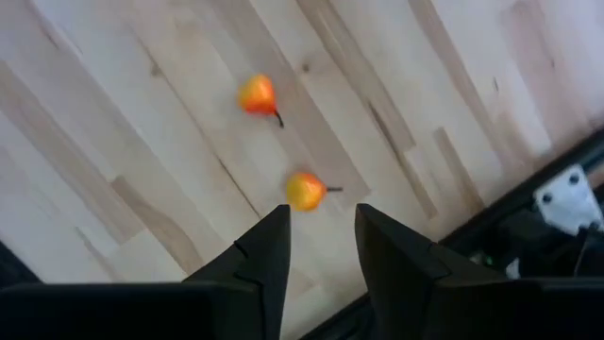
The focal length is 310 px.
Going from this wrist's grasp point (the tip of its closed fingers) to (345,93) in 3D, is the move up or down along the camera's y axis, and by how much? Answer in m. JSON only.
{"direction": "up", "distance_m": 0.083}

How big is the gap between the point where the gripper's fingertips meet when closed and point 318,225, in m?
0.172

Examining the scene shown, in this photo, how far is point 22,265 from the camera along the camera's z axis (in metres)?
0.254

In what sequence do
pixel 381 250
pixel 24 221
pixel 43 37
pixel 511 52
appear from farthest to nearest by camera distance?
pixel 511 52 > pixel 24 221 > pixel 43 37 > pixel 381 250

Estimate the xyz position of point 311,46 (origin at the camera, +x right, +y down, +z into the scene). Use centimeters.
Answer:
(0.9, -10.0, 25.2)

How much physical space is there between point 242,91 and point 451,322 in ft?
0.688

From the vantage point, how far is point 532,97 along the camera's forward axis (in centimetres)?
28.1

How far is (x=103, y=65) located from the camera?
23.6 cm

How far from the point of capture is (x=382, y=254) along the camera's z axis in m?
0.081

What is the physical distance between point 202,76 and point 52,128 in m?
0.124

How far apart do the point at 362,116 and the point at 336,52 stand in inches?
2.27

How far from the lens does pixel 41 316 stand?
35mm

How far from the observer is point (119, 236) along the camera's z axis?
0.850 feet

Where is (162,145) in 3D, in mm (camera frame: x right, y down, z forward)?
(-113, -19, 251)

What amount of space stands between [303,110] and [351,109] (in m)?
0.041

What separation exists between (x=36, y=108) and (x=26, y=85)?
1.7 centimetres

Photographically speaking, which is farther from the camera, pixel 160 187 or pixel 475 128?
pixel 475 128

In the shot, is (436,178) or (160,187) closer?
(160,187)

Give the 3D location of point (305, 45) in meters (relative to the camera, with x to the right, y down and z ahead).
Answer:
(0.003, -0.100, 0.251)

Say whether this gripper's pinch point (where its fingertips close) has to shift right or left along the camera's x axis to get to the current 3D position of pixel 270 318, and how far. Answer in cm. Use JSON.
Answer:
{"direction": "left", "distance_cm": 1.8}

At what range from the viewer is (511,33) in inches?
10.58

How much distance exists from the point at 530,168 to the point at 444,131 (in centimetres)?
9.8

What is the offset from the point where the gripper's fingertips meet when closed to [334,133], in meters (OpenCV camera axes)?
(0.018, -0.049, 0.157)

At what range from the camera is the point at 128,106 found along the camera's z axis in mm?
243

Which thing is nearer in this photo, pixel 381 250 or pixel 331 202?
pixel 381 250

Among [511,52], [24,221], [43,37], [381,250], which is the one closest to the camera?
[381,250]

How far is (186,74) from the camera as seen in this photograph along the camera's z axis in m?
0.244
